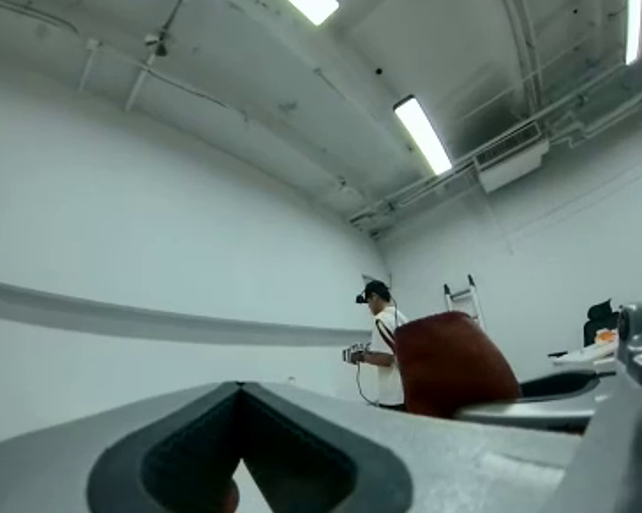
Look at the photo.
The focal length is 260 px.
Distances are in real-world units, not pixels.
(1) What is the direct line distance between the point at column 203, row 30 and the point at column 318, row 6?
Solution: 0.90m
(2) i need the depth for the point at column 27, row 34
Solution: 0.70m
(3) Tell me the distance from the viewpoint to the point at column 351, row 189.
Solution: 3.00m
